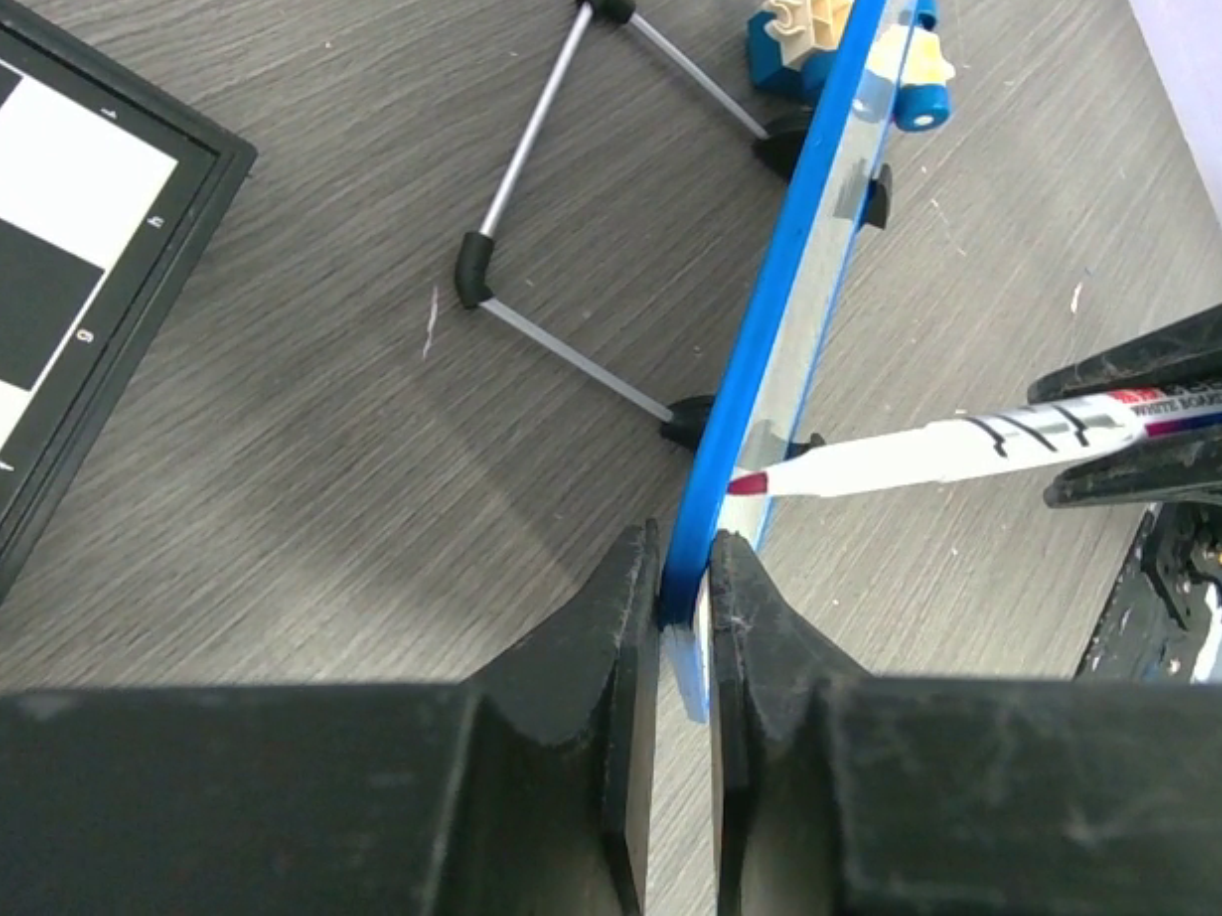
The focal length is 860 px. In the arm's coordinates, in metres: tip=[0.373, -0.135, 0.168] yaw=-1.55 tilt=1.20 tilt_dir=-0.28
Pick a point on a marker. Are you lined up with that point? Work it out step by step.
Marker: pixel (1069, 430)
Where the gripper would land, going straight down: (395, 588)
Offset right in the image ≈ 0.042 m
Offset up in the image ≈ 0.018 m
Image right, in the arm's axes = (cos(yaw), sin(yaw)) = (cos(-1.55), sin(-1.55)) = (0.021, -1.000)
Image up, in the arm's axes = (-sin(yaw), cos(yaw)) = (1.000, 0.021)
Move = offset right · image right + offset up · image up = 0.042 · (0.021, -1.000) + 0.018 · (1.000, 0.021) = (0.019, -0.042) m
Target = tip + move = (0.373, -0.135) + (0.019, -0.042) = (0.392, -0.177) m
Length of the move = √(0.019² + (-0.042)²) = 0.046 m
Lined up (within 0.02 m)? 0.046 ≥ 0.02, so no
